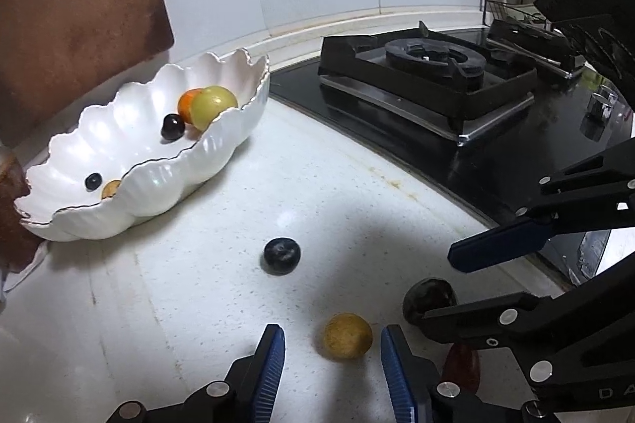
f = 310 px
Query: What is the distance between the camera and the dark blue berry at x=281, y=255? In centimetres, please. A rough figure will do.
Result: Seen from the camera, the dark blue berry at x=281, y=255 lies at a depth of 17 cm.
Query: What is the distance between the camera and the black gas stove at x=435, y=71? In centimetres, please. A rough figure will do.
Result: Seen from the camera, the black gas stove at x=435, y=71 lies at a depth of 25 cm.
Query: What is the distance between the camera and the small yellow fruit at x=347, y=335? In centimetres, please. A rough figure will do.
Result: Seen from the camera, the small yellow fruit at x=347, y=335 lies at a depth of 14 cm.
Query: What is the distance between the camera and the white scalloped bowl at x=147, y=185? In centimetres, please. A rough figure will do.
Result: Seen from the camera, the white scalloped bowl at x=147, y=185 lies at a depth of 16 cm.
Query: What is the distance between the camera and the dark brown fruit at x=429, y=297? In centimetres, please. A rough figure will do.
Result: Seen from the camera, the dark brown fruit at x=429, y=297 lies at a depth of 14 cm.
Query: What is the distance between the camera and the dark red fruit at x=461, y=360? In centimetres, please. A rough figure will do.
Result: Seen from the camera, the dark red fruit at x=461, y=360 lies at a depth of 13 cm.
